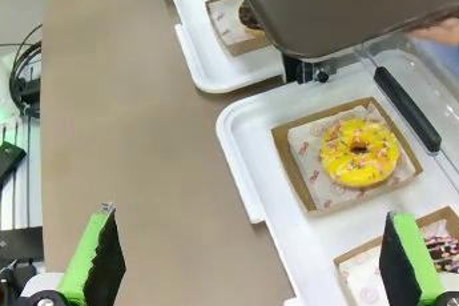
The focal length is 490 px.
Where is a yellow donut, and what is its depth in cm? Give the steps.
Pixel: (361, 151)
Opposite edges: (319, 153), (398, 153)
Span in pixels = 398 - 319 = 79 px
Real span ≈ 9.3 cm
Depth = focal length · real span / span in pixels = 490 · 9.3 / 79 = 57.7 cm
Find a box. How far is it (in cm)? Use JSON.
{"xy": [334, 197], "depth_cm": 53.9}
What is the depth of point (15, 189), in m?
0.82
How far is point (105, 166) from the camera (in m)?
0.64
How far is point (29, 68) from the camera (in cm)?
103.0
